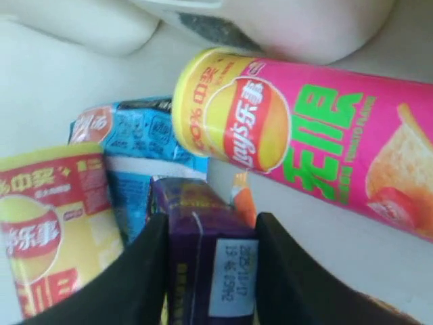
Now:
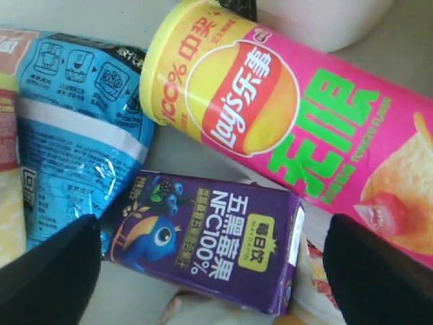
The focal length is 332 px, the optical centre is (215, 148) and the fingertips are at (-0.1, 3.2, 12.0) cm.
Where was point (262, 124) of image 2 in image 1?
[266, 144]
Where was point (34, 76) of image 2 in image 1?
[117, 141]
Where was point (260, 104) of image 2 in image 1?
[260, 127]
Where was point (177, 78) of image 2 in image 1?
[196, 119]
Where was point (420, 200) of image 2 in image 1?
[419, 189]
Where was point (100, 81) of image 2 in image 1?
[153, 131]
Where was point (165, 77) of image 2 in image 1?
[188, 121]
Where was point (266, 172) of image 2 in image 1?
[288, 183]
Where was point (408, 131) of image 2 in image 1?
[393, 125]
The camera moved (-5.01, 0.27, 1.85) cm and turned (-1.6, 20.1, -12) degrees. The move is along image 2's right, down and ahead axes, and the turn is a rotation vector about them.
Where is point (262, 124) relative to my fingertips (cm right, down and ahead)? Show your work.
Same point in image 1: (266, 144)
Lens distortion: small
With the camera's turn undone = (266, 144) rotated by (1.6, -20.1, 12) degrees = (150, 133)
Parallax in x = 150 - 262 = -112 px
Pixels from centre = 150 - 215 = -65 px
Depth = (focal length * move right - pixels from centre * move ahead) / parallax = (332 * (-5.01) - (-65) * 1.85) / (-112) = (-1663.32 - (-120.25)) / (-112) = -1543.07 / (-112) = 13.8 cm
Right of the camera = (x - centre x) * depth / focal length = (262 - 215) * 13.8 / 332 = 2.0 cm
Down from the camera = (y - centre y) * depth / focal length = (124 - 148) * 13.8 / 332 = -1.0 cm
Offset = (right, down, depth) - fingertips = (2.0, -1.0, 13.8) - (-0.1, 3.2, 12.0) = (2.1, -4.2, 1.8) cm
Between the fingers? no
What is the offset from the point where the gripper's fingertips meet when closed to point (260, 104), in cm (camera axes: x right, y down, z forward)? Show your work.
Same point in image 1: (260, 127)
Lens distortion: small
With the camera's turn undone = (260, 127) rotated by (1.6, -20.1, 12) degrees = (147, 115)
Parallax in x = 147 - 260 = -113 px
Pixels from centre = 147 - 215 = -68 px
Depth = (focal length * move right - pixels from centre * move ahead) / parallax = (332 * (-5.01) - (-68) * 1.85) / (-113) = (-1663.32 - (-125.8)) / (-113) = -1537.52 / (-113) = 13.6 cm
Right of the camera = (x - centre x) * depth / focal length = (260 - 215) * 13.6 / 332 = 1.8 cm
Down from the camera = (y - centre y) * depth / focal length = (104 - 148) * 13.6 / 332 = -1.8 cm
Offset = (right, down, depth) - fingertips = (1.8, -1.8, 13.6) - (-0.1, 3.2, 12.0) = (1.9, -5.0, 1.6) cm
Between the fingers? no
